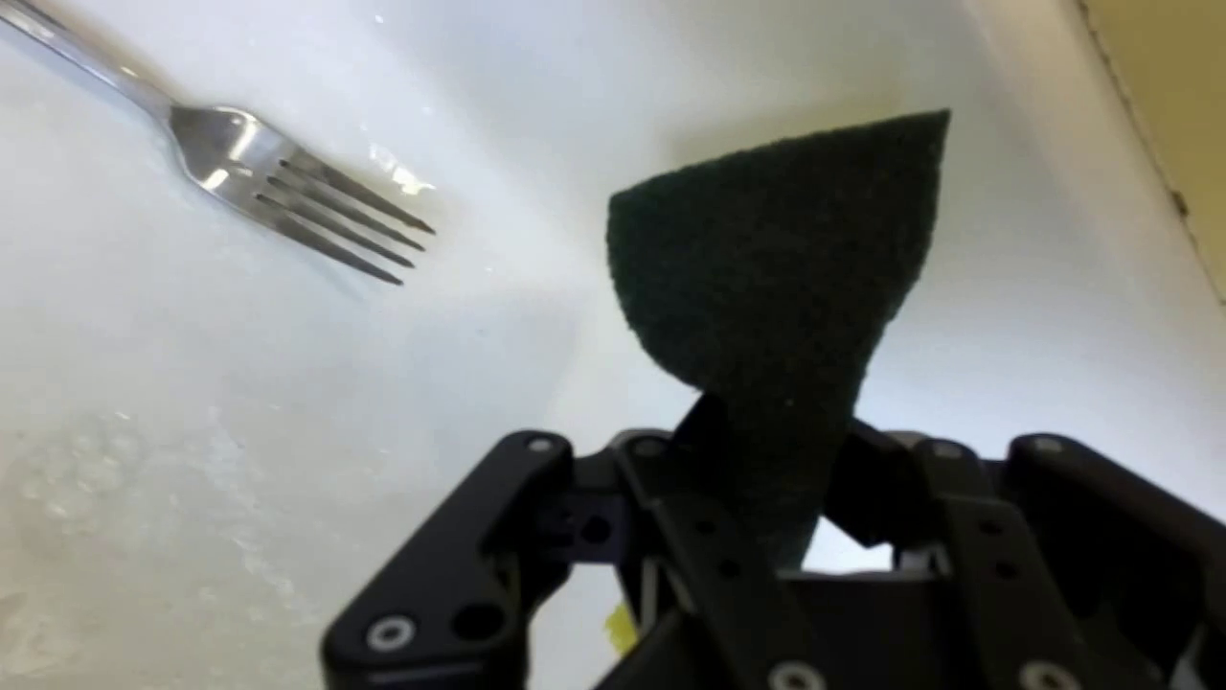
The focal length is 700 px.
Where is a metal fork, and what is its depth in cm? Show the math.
Pixel: (231, 153)
Edge pixels: (184, 171), (224, 106)
Size in the image = sqrt((224 - 184)^2 + (171 - 106)^2) = 76 px
True size ≈ 2.3 cm
Distance from the camera = focal length * true size / size in the image = 700 * 2.3 / 76 = 21.2 cm
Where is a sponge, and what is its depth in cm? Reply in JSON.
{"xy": [776, 259], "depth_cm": 12.0}
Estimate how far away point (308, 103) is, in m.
0.22
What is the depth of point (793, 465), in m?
0.13
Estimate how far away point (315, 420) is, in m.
0.22
